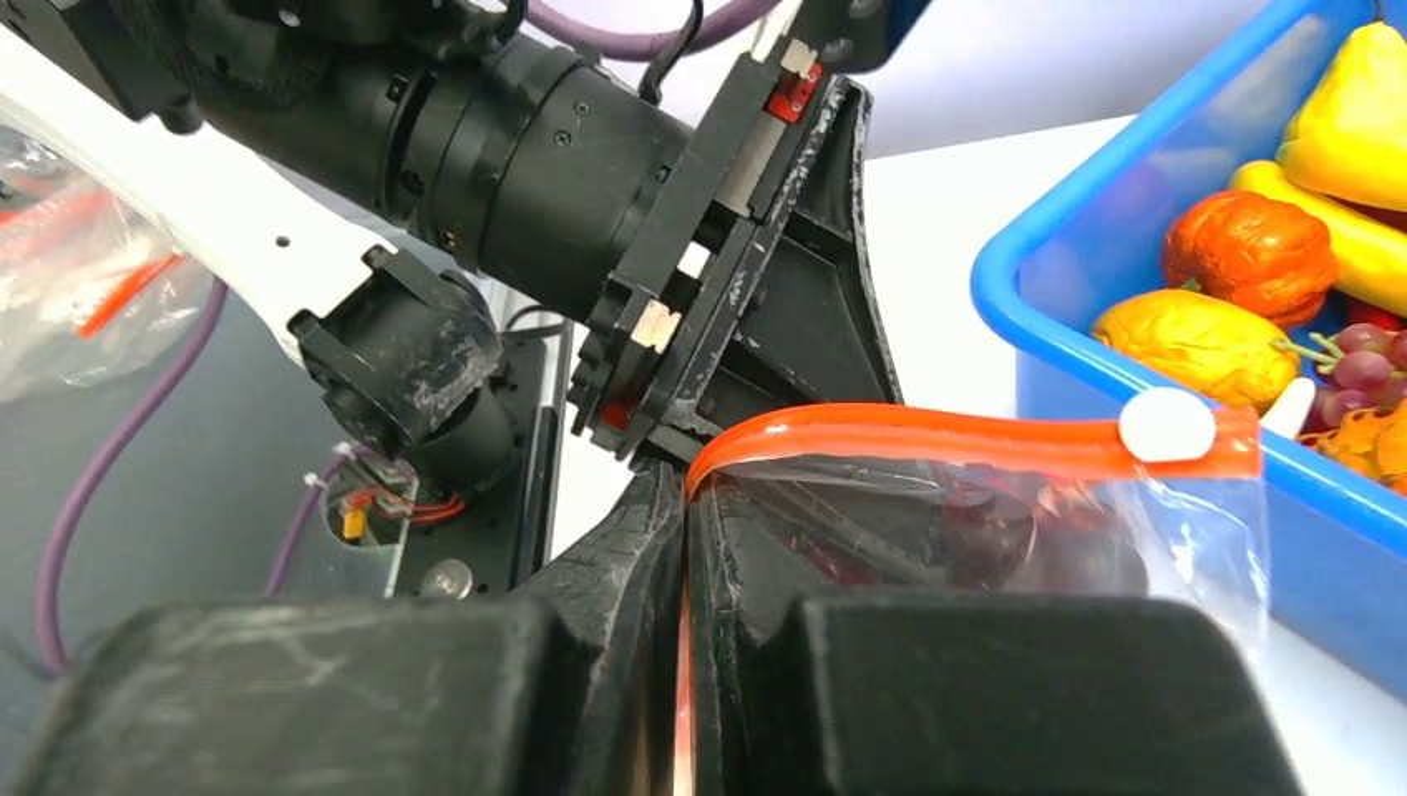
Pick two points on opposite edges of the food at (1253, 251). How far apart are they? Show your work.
True size ≈ 5.4 cm
Edge pixels: (1234, 304), (1272, 200)
Size in pixels = √((1272 - 1234)² + (304 - 200)²) = 111 px
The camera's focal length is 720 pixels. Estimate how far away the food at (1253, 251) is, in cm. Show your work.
Distance from the camera = focal length · true size / size in pixels = 720 · 5.4 / 111 = 35.0 cm
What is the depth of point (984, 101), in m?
0.554
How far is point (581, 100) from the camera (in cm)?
15.9
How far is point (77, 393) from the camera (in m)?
0.576
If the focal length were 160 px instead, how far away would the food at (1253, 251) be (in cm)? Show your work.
Distance from the camera = focal length · true size / size in pixels = 160 · 5.4 / 111 = 7.8 cm
